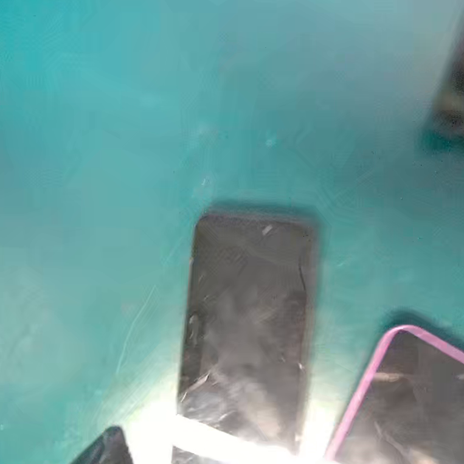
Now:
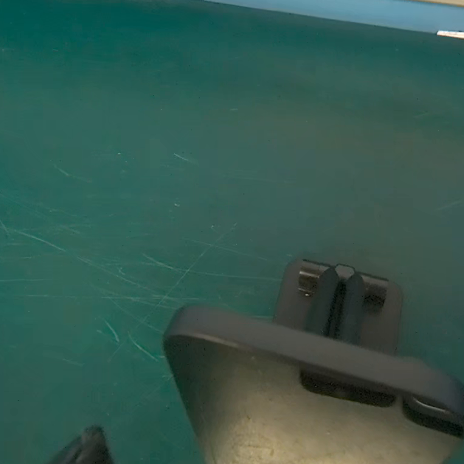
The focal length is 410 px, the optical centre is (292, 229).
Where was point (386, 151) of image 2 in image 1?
out of view
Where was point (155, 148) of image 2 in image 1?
out of view
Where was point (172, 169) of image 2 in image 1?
out of view
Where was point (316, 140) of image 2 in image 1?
out of view
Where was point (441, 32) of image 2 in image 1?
out of view
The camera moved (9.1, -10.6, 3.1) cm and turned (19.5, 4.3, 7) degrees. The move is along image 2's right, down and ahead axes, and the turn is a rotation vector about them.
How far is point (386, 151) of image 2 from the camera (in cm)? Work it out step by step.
In image 1: out of view, so can't triangulate
Estimated depth ≈ 28.4 cm
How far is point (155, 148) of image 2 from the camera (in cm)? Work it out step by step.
In image 1: out of view, so can't triangulate
Estimated depth ≈ 29.6 cm
